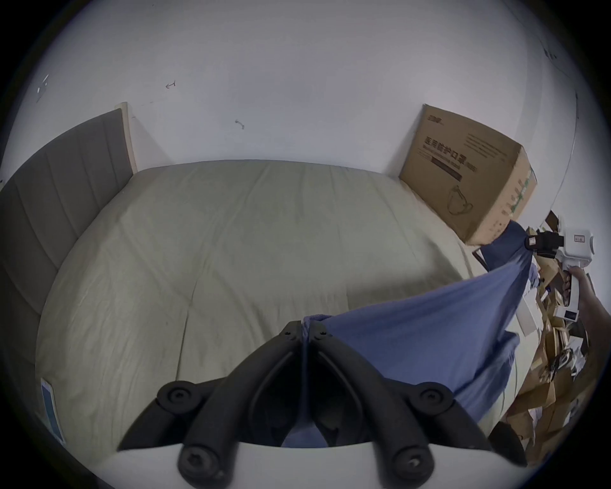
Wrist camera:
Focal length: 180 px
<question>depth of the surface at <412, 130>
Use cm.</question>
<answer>77.7</answer>
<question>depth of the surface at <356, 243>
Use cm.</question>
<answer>43.0</answer>
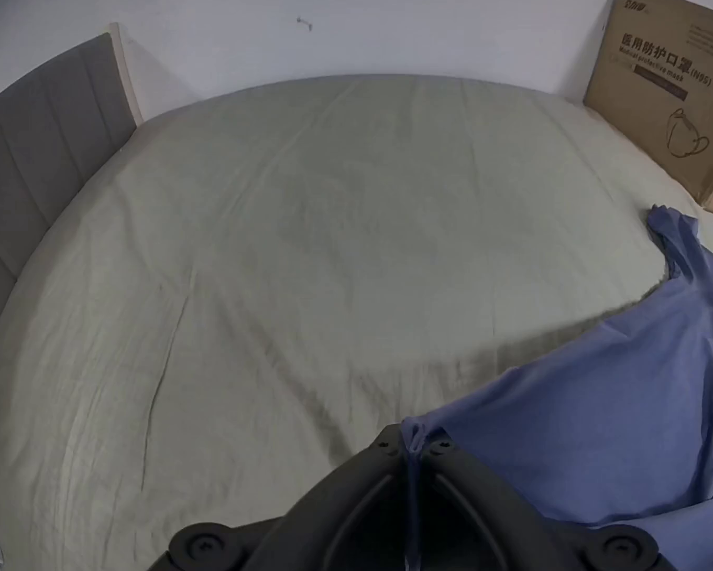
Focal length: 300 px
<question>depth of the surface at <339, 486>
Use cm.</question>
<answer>6.8</answer>
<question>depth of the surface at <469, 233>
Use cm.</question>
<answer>26.7</answer>
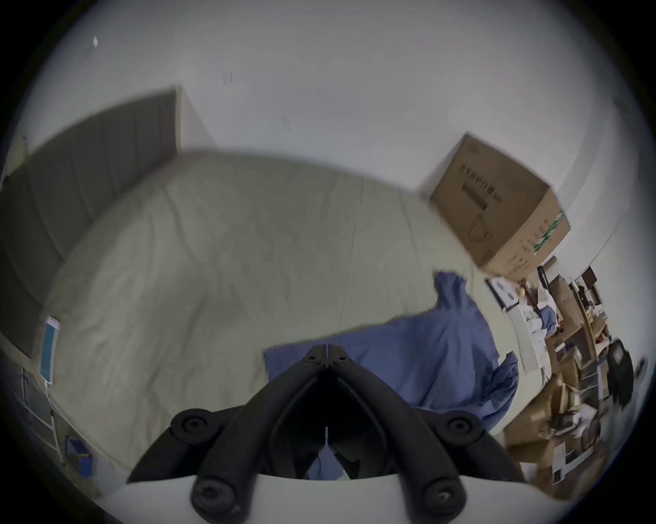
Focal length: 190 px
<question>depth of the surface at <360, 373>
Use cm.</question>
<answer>7.7</answer>
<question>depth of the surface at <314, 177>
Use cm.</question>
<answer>74.5</answer>
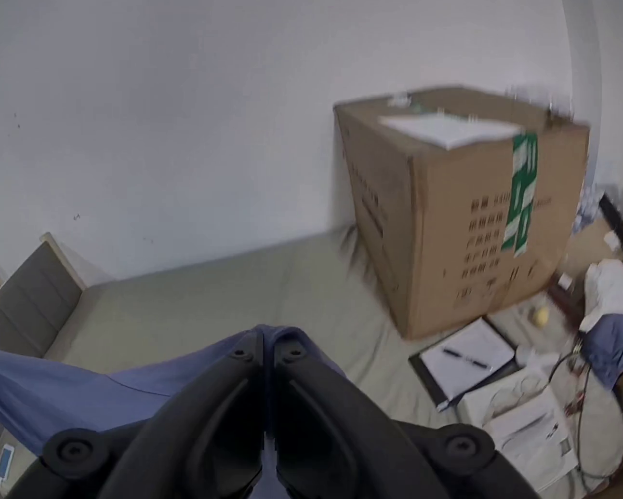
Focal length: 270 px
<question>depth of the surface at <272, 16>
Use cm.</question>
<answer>67.9</answer>
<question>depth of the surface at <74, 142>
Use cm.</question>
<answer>77.7</answer>
